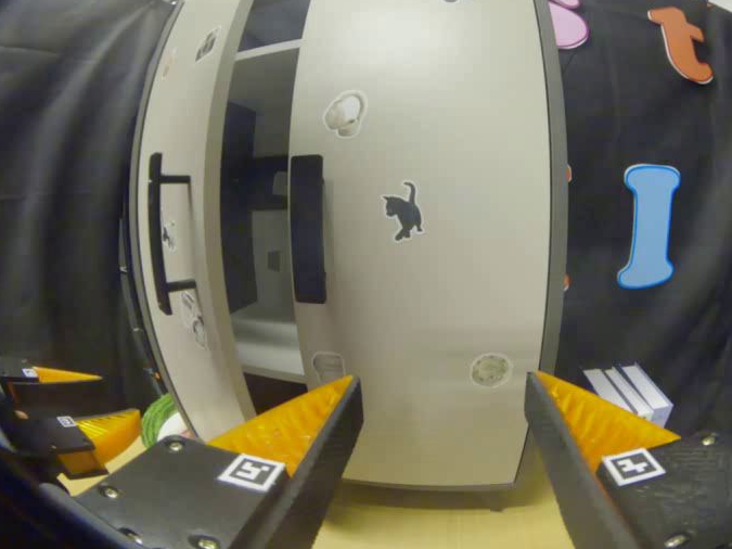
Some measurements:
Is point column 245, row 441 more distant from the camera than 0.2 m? No.
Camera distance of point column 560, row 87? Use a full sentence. Point column 560, row 87 has a depth from the camera of 25.3 cm.
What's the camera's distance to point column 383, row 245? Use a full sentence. In camera coordinates, point column 383, row 245 has a depth of 32.4 cm.
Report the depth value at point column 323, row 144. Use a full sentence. Along the camera's viewing axis, point column 323, row 144 is 31.5 cm out.
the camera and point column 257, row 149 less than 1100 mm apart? Yes.
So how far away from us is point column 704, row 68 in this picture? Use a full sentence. The range from the camera to point column 704, row 68 is 36.8 cm.
